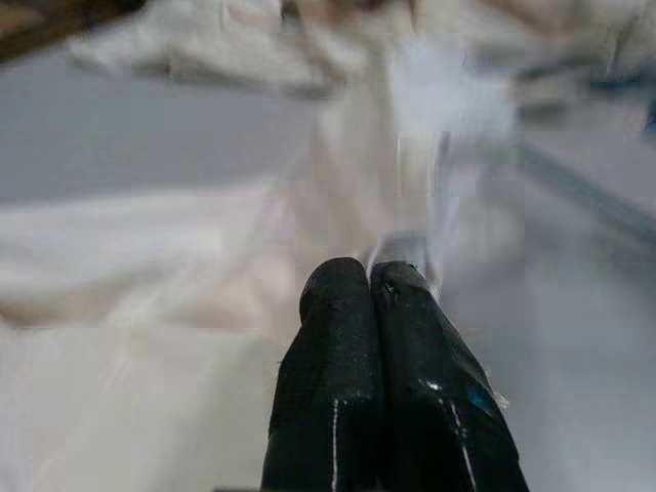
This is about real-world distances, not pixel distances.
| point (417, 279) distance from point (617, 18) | 457 millimetres |
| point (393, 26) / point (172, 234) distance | 295 millimetres |
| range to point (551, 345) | 223 millimetres |
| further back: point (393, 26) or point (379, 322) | Point (393, 26) |
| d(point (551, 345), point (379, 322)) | 192 millimetres |
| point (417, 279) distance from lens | 81 millimetres |
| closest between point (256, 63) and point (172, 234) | Point (172, 234) |
